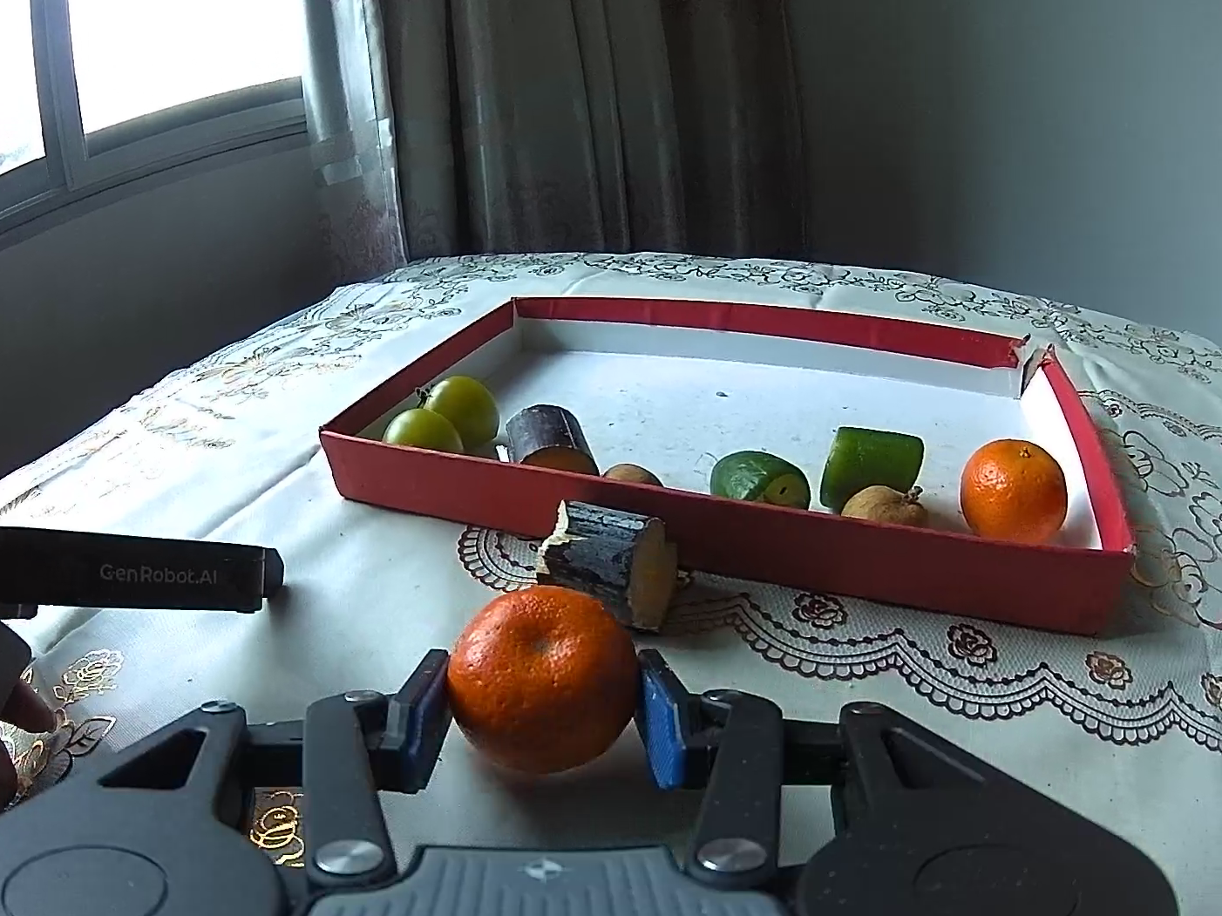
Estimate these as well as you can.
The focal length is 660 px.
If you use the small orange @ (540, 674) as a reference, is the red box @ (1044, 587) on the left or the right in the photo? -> right
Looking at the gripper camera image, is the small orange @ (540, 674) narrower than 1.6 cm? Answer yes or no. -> No
